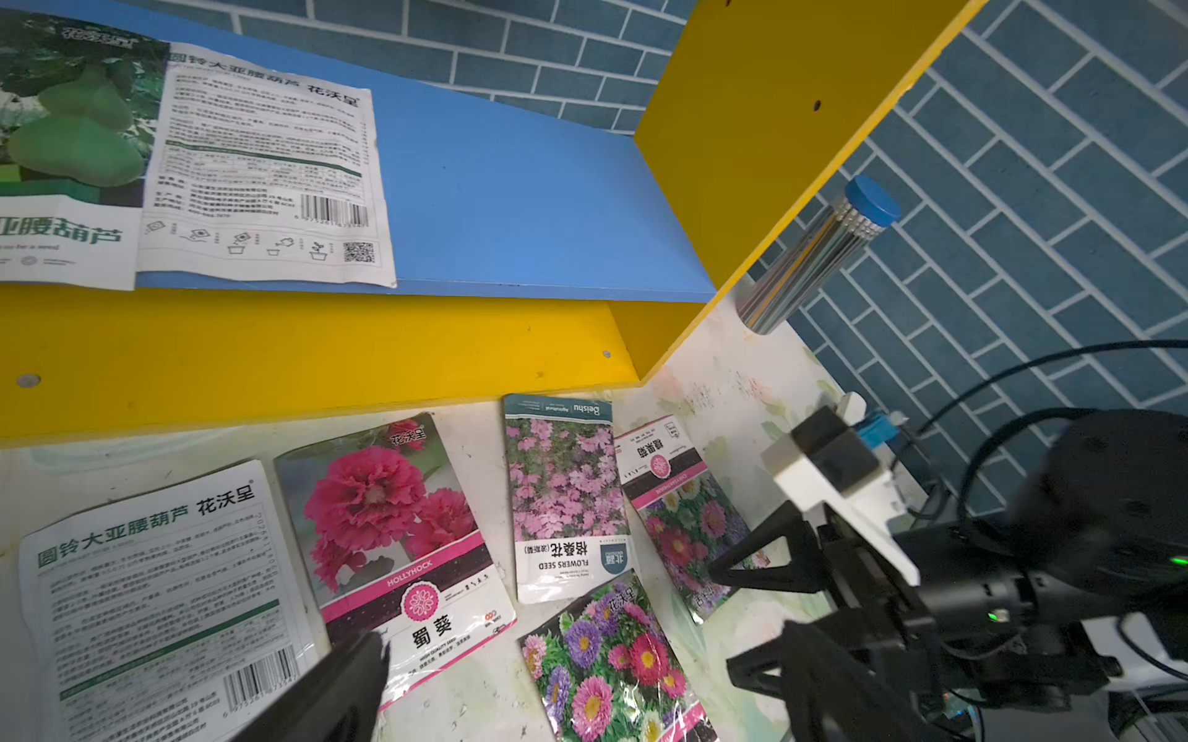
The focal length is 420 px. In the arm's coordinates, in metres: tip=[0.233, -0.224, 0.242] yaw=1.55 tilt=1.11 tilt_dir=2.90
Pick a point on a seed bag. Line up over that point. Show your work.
Seed bag: at (193, 160)
Where the gripper would land: (437, 677)
Offset right in the image ≈ -0.181 m
Offset up in the image ≈ 0.209 m
Image right, in the arm's axes = (cos(yaw), sin(yaw)) = (cos(1.55), sin(1.55)) = (0.021, 1.000)
Image up, in the arm's axes = (-sin(yaw), cos(yaw)) = (-1.000, 0.021)
Move = offset right · image right + offset up · image up = -0.181 · (0.021, 1.000) + 0.209 · (-1.000, 0.021) = (-0.213, -0.177) m
New position = tip + move = (0.233, -0.224) + (-0.213, -0.177) = (0.020, -0.401) m
Distance to move = √((-0.213)² + (-0.177)²) = 0.277 m
Lined up to begin with (within 0.02 m)? 0.277 ≥ 0.02, so no
